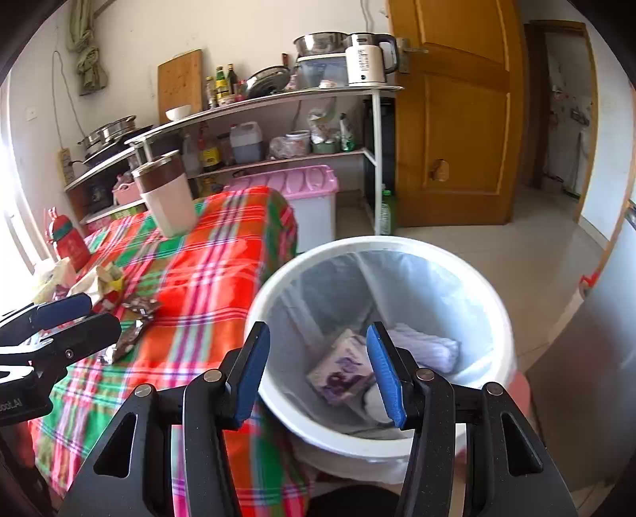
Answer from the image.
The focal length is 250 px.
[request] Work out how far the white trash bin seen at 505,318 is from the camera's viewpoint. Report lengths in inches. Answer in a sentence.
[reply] The white trash bin seen at 505,318 lies at roughly 6.7 inches from the camera.
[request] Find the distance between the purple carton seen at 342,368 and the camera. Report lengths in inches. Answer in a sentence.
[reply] The purple carton seen at 342,368 appears at a camera distance of 9.7 inches.
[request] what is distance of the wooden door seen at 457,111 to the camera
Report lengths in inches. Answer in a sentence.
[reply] The wooden door seen at 457,111 is at a depth of 32.4 inches.
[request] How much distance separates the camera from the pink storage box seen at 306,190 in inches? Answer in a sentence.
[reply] In this image, the depth of the pink storage box seen at 306,190 is roughly 36.7 inches.
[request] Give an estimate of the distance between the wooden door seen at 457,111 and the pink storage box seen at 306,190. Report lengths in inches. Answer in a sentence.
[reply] The Euclidean distance from the wooden door seen at 457,111 to the pink storage box seen at 306,190 measures 32.4 inches.
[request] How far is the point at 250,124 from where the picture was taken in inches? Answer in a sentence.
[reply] In this image, the depth of the point at 250,124 is roughly 41.1 inches.
